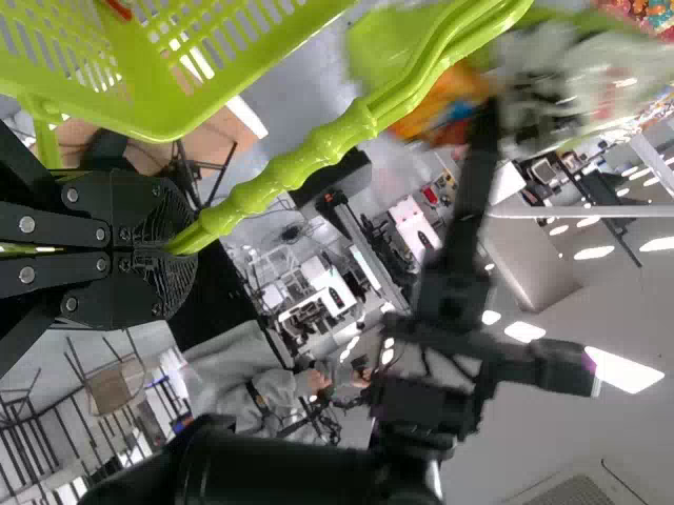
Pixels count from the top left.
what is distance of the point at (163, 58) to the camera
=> 342 mm
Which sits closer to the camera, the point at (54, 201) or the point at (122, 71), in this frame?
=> the point at (54, 201)
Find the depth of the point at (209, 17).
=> 338 mm
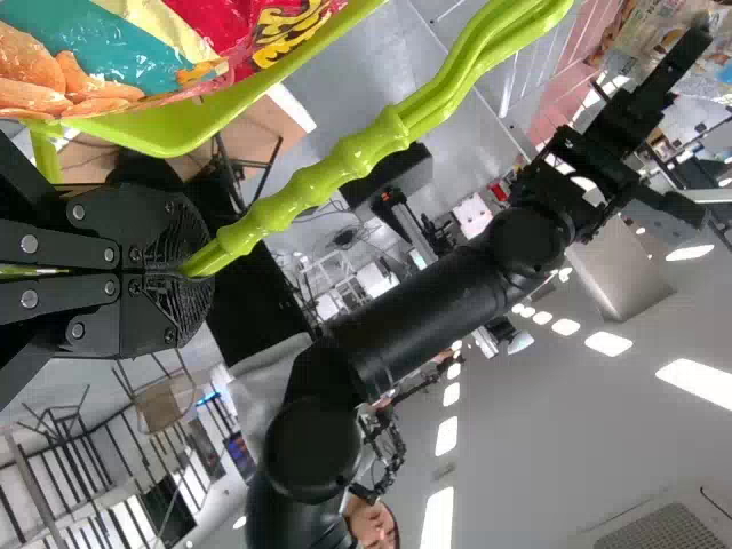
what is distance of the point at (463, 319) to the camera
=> 407 mm
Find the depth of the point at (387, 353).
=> 381 mm
